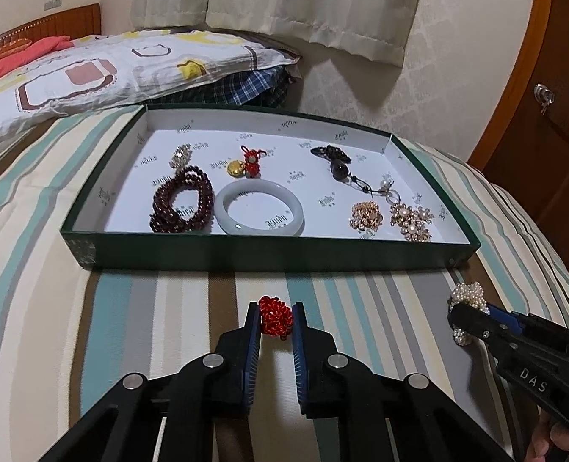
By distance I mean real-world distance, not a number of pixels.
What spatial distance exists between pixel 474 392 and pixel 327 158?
280 millimetres

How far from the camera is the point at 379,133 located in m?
0.333

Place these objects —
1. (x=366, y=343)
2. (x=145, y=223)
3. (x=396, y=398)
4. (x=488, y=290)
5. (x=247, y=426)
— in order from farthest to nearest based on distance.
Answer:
(x=488, y=290) > (x=145, y=223) > (x=366, y=343) > (x=247, y=426) > (x=396, y=398)

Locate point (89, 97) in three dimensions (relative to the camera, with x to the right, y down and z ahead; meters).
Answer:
(-0.406, -0.292, 0.382)

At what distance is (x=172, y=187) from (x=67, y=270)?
0.105 meters

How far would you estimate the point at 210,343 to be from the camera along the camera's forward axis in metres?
0.127

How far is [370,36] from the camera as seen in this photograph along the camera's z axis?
598 millimetres

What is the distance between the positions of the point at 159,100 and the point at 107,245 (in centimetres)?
57.0

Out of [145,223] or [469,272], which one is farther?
[469,272]

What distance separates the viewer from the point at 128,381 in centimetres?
5.7

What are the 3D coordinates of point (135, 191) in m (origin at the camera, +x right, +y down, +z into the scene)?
(-0.126, -0.036, 0.195)

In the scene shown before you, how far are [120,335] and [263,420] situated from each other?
3.53 inches

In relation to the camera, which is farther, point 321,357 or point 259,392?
point 259,392

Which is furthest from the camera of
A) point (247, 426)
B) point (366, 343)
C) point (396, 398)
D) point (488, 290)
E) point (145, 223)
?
point (488, 290)

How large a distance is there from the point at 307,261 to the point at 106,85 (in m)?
0.601

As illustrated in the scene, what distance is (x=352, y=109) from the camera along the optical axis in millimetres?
870

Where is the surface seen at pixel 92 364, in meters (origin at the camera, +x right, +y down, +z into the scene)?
(-0.103, 0.070, 0.098)

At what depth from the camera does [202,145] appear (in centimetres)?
26.4

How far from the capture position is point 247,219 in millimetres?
199

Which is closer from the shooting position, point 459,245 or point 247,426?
point 247,426

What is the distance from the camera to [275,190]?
22.2cm

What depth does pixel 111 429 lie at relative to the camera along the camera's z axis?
0.138 feet

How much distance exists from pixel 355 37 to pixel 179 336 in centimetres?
88.8
